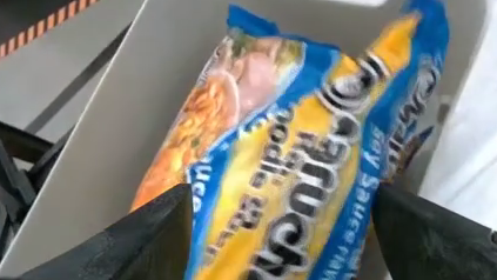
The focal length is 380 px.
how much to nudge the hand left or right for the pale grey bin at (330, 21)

right 2.6 cm

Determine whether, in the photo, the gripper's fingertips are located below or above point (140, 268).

above

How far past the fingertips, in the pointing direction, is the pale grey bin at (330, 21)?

approximately 8.6 cm

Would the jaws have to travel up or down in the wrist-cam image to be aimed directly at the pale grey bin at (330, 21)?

up

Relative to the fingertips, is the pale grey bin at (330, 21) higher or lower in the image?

higher

